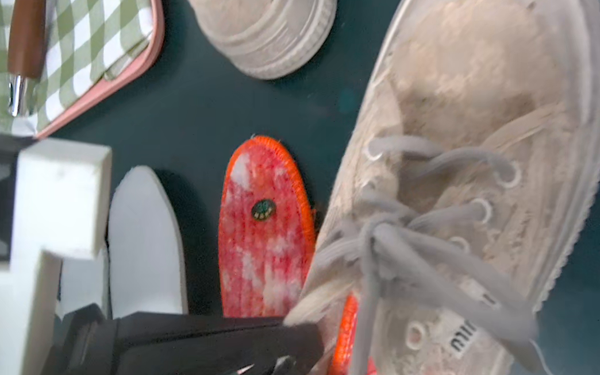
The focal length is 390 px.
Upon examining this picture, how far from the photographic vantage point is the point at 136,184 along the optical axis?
0.969 ft

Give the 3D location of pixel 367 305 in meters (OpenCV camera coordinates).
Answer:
(0.024, 0.038, 0.131)

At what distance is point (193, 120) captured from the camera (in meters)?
0.29

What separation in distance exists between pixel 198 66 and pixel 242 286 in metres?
0.16

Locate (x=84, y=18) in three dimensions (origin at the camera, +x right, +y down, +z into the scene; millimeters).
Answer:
(-193, -140, 361)

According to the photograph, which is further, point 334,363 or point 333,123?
point 333,123

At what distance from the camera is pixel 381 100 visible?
0.524 feet

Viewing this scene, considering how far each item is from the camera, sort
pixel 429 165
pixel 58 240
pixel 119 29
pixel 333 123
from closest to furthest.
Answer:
pixel 58 240 → pixel 429 165 → pixel 333 123 → pixel 119 29

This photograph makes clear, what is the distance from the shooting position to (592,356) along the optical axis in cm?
15.7

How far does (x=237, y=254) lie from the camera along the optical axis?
247mm

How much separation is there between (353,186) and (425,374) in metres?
0.07

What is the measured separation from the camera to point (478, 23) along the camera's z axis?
154 millimetres

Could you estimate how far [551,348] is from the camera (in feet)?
0.54

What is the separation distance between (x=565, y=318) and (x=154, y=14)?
12.57 inches

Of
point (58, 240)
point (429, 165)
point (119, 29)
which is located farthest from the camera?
point (119, 29)

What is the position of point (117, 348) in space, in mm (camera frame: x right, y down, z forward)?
(-68, 56, 144)

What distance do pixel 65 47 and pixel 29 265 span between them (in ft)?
1.08

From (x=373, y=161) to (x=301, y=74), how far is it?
117mm

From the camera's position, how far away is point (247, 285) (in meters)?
0.24

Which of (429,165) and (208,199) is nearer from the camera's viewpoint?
(429,165)

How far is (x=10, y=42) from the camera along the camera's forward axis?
380mm

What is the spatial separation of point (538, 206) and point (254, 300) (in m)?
0.16

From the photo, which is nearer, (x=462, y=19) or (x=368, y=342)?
(x=368, y=342)
